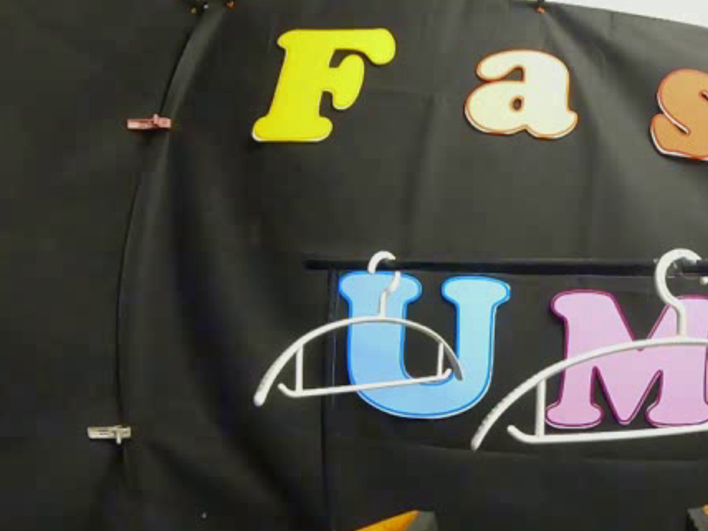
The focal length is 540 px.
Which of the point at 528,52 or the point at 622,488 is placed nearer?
the point at 622,488

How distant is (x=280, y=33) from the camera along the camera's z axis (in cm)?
111.1

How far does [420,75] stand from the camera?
3.371ft

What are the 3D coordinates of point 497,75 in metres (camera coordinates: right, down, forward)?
(0.266, -0.444, 0.994)

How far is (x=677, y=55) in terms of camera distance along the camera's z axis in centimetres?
92.6

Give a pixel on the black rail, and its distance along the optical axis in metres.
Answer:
(698, 267), 0.368 metres

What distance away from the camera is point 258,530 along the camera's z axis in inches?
40.51

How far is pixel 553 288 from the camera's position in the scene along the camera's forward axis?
3.074 feet

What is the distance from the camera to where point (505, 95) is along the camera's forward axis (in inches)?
38.88

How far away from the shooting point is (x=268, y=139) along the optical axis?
107.5cm

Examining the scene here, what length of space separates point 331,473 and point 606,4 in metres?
1.375

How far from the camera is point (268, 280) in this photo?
105.3 centimetres

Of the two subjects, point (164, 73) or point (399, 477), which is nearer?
point (399, 477)

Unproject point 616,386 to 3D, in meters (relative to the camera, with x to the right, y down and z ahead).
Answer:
(0.477, 0.265, 0.878)

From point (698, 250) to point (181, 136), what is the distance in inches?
44.81

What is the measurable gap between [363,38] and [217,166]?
16.86 inches

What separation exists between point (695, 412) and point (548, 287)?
16.41 inches
